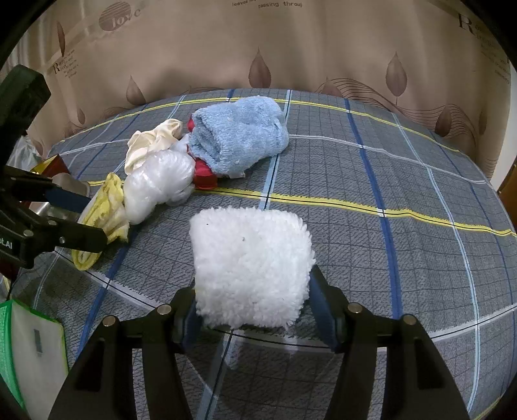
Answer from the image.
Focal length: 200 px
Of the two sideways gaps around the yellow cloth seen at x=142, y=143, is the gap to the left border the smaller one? yes
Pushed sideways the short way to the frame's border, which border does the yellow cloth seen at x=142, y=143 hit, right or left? left
